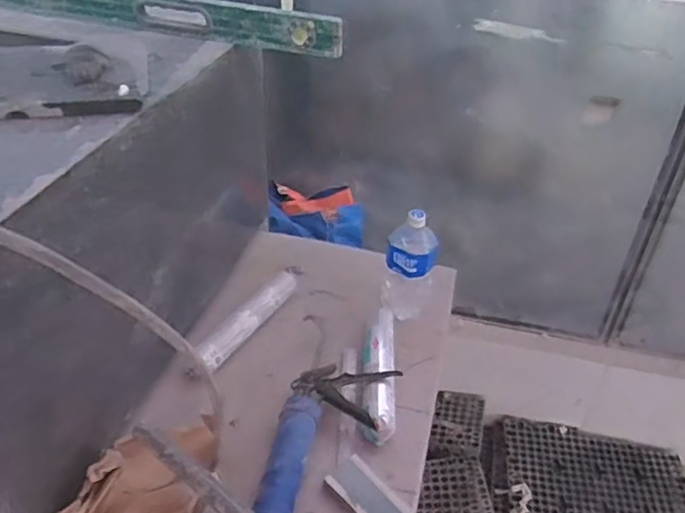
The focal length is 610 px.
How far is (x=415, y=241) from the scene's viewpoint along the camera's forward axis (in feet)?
3.576

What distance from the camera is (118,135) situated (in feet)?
2.566

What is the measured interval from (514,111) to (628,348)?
2.526 ft

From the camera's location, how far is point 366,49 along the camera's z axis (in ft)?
4.485

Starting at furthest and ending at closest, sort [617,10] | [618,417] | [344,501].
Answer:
[618,417] > [617,10] > [344,501]

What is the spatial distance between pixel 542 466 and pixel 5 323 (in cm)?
148.2

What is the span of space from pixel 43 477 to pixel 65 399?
9.3cm

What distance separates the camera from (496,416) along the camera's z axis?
6.104ft

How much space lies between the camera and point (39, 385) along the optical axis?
0.747 metres

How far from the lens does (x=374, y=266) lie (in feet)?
4.485

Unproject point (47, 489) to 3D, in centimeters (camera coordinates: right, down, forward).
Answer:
(-35.5, 28.5, 79.0)

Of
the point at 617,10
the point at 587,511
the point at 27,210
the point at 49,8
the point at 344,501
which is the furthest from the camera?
the point at 587,511

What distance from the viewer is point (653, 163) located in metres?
1.316

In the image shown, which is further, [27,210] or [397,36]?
[397,36]

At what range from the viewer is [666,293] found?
5.014 feet

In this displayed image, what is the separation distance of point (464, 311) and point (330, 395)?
861 mm

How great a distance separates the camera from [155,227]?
0.928 metres

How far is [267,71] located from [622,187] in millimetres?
874

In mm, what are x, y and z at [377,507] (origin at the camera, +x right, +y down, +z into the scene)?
(51, 348, 845)

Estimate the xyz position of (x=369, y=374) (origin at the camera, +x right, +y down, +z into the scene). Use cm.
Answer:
(4.7, 19.5, 101.3)

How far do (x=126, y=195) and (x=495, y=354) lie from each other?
1.260 m

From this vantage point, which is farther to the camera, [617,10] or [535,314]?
[535,314]
